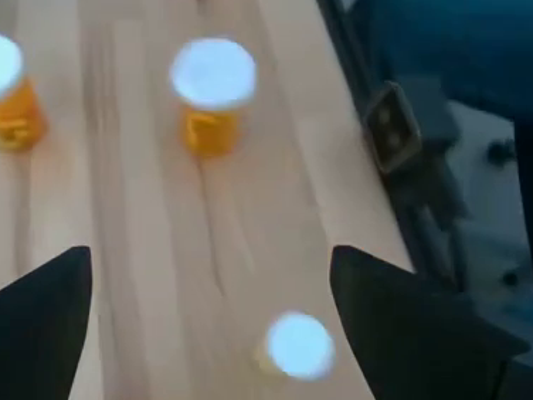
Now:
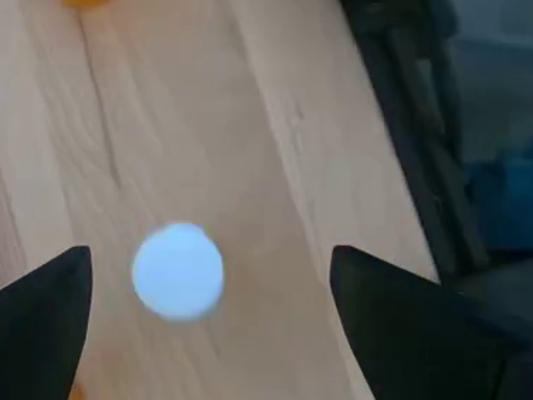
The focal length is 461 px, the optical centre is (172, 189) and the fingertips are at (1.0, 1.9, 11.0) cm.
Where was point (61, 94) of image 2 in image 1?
[181, 212]
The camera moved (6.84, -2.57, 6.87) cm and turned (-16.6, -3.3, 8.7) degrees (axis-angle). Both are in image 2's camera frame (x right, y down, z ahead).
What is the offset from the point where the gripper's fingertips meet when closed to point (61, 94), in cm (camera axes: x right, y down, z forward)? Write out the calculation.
Same point in image 1: (181, 212)
Lens distortion: small
Without the rotation = (181, 212) rotated by (16.6, 3.3, -8.7) degrees = (201, 73)
Disparity in x = 201 - 61 = 140 px
Pixels from centre = 201 - 172 = 29 px
Depth = (focal length * move right - pixels from centre * move ahead) / disparity = (461 * 6.84 - 29 * 6.87) / 140 = (3153.24 - 199.23) / 140 = 2954.01 / 140 = 21.1 cm
Right of the camera = (x - centre x) * depth / focal length = (61 - 172) * 21.1 / 461 = -5.1 cm
Down from the camera = (y - centre y) * depth / focal length = (94 - 189) * 21.1 / 461 = -4.3 cm
Offset = (right, down, depth) - fingertips = (-5.1, -4.3, 21.1) - (1.0, 1.9, 11.0) = (-6.1, -6.2, 10.1) cm
Would closing now pinch that exact spot? no
